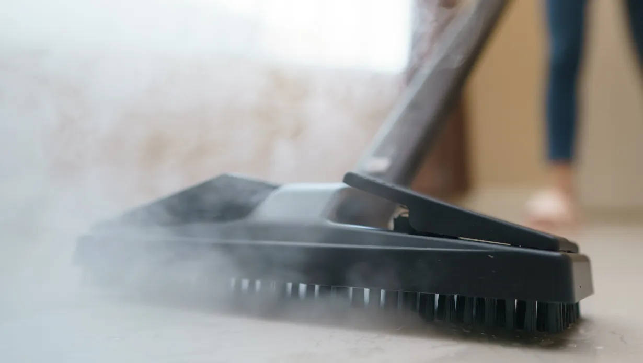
(1) From end to end, how long is the bristle row at 407,303?
Solution: 27.0 cm
